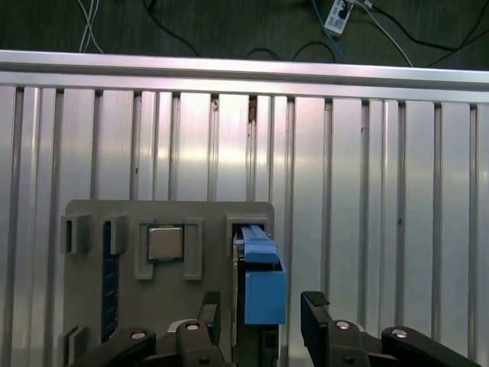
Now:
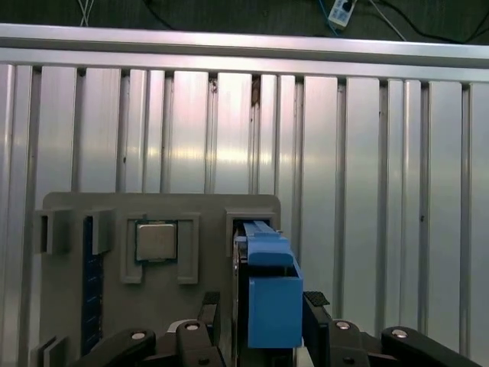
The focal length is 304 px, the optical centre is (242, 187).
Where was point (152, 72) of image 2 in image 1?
[161, 93]
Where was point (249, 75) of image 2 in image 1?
[246, 96]
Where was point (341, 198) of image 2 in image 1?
[328, 204]
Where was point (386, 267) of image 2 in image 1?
[367, 264]
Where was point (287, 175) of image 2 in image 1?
[280, 183]
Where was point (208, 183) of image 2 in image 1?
[210, 189]
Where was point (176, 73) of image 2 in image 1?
[182, 94]
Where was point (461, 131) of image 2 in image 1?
[434, 144]
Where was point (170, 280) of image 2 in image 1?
[178, 276]
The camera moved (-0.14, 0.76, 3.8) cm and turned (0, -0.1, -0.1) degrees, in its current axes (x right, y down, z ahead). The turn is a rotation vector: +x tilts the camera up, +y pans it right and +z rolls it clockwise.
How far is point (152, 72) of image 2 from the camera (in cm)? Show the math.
Same point in image 1: (161, 93)
Lens distortion: small
Without the rotation = (161, 93) rotated by (0, 0.1, 0.1) degrees = (162, 93)
Parallax in y = 93 − 72 = 21 px
Pixels from centre = 93 − 187 = -94 px
Depth = (focal length × move down − pixels from centre × move ahead) ÷ parallax = (304 × 0.76 − (-94) × 3.8) ÷ 21 = (231.04 − (-357.2)) ÷ 21 = 588.24 ÷ 21 = 28.0 cm
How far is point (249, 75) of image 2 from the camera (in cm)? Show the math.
Same point in image 1: (246, 96)
Lens distortion: small
Without the rotation = (246, 96) rotated by (0, 0.1, 0.1) degrees = (247, 96)
Parallax in y = 96 − 75 = 21 px
Pixels from centre = 96 − 187 = -91 px
Depth = (focal length × move down − pixels from centre × move ahead) ÷ parallax = (304 × 0.76 − (-91) × 3.8) ÷ 21 = (231.04 − (-345.8)) ÷ 21 = 576.84 ÷ 21 = 27.5 cm
